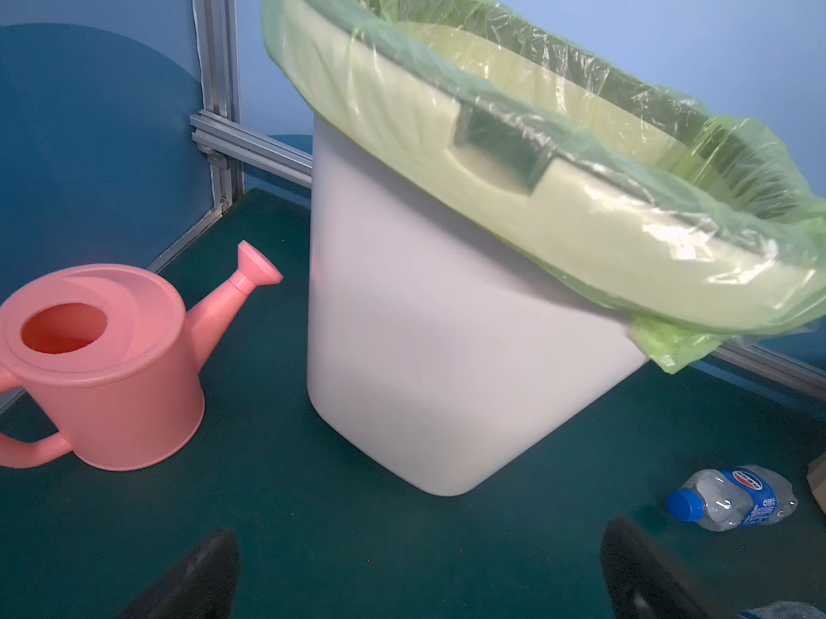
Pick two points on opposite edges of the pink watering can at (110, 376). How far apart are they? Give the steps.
Physical size ≈ 14.1 cm
Edges: (94, 264), (125, 470)
Apparent size = sqrt((125 - 94)^2 + (470 - 264)^2) = 208 px
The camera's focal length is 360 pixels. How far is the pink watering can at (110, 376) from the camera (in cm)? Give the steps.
Depth = focal length * physical size / apparent size = 360 * 14.1 / 208 = 24.4 cm
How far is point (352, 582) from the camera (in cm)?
28.0
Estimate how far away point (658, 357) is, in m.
0.162
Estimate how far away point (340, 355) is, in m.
0.258
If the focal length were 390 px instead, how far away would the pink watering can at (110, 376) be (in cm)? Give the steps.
Depth = focal length * physical size / apparent size = 390 * 14.1 / 208 = 26.4 cm
